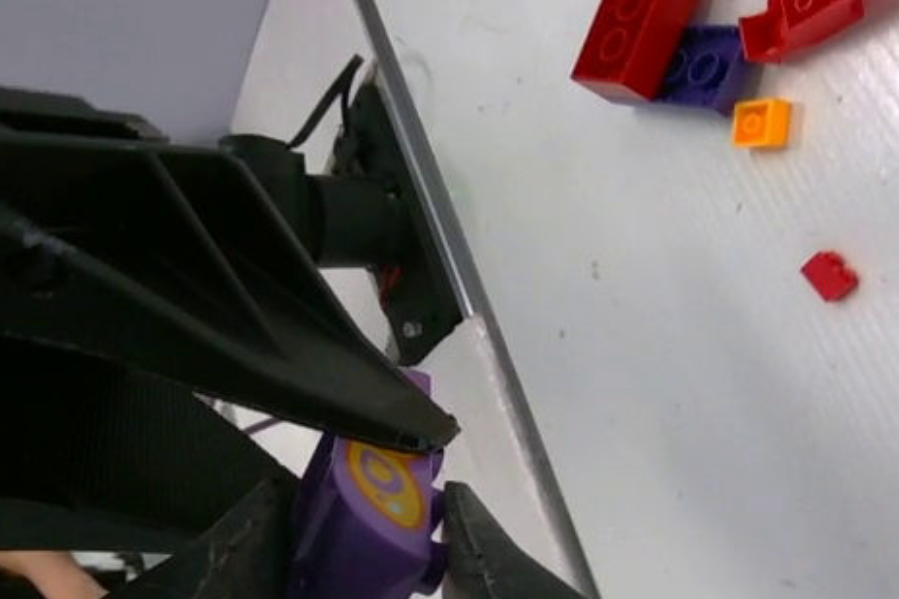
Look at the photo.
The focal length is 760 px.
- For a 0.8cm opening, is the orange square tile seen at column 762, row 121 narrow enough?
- no
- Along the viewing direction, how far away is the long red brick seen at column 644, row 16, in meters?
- 0.297m
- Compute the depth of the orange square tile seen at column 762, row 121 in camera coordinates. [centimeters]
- 27.7cm
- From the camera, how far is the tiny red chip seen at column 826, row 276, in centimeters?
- 26.5cm
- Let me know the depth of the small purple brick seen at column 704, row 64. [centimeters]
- 29.5cm
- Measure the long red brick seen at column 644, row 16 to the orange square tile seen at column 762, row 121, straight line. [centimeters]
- 6.4cm
